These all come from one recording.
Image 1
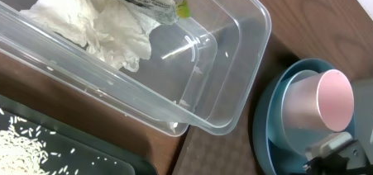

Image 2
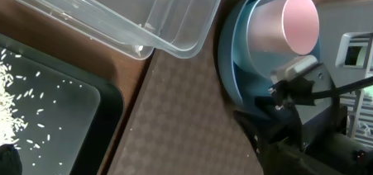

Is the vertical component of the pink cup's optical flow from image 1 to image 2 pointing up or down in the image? up
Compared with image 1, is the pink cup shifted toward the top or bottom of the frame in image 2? top
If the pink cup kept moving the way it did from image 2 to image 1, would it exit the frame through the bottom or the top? the bottom
